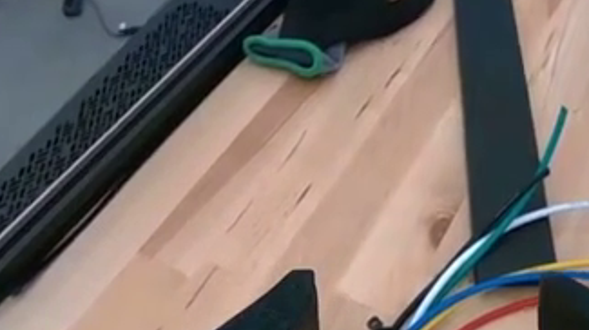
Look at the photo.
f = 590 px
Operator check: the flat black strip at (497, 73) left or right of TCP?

Right.

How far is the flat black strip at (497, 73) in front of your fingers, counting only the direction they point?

~38.6 cm.

